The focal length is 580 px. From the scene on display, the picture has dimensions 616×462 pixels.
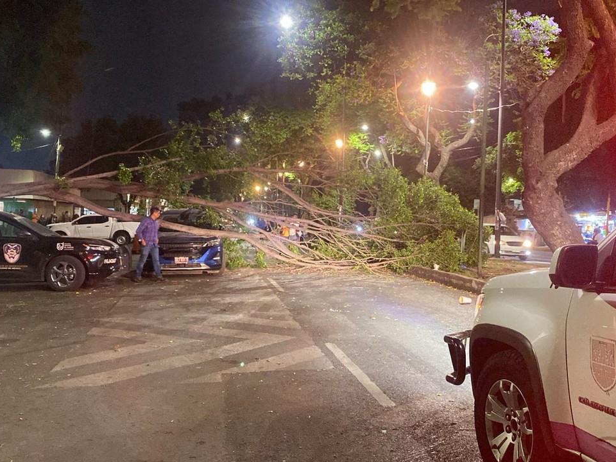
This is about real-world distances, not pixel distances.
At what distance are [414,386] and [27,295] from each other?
883 centimetres

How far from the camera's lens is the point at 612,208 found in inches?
1230

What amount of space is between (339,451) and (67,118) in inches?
715

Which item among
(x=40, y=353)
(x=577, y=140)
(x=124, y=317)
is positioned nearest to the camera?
(x=40, y=353)

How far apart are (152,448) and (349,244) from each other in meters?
11.5

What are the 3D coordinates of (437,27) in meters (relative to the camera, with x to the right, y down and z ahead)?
(4.33, -6.82, 19.24)

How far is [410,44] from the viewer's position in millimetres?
20177

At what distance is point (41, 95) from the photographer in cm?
1717

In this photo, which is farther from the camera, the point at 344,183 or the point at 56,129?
the point at 56,129

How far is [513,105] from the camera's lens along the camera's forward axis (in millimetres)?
26017

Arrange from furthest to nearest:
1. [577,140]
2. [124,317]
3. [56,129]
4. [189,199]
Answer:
[56,129], [189,199], [577,140], [124,317]

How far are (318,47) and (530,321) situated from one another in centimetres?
2108

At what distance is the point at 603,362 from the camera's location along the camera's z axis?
8.76 ft

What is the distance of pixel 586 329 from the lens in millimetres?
2784

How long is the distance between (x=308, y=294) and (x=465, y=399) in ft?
22.4

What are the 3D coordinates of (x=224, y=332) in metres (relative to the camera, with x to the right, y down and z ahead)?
(-1.18, 1.43, 8.22)

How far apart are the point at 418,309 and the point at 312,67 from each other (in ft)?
53.2

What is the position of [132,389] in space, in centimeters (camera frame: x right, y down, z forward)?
(-168, 152, 563)

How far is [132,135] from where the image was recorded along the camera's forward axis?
40834 mm

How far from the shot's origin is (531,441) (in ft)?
10.5

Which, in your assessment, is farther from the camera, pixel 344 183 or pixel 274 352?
pixel 344 183

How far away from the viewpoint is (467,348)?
4200 millimetres

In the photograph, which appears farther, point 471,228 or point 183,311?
point 471,228
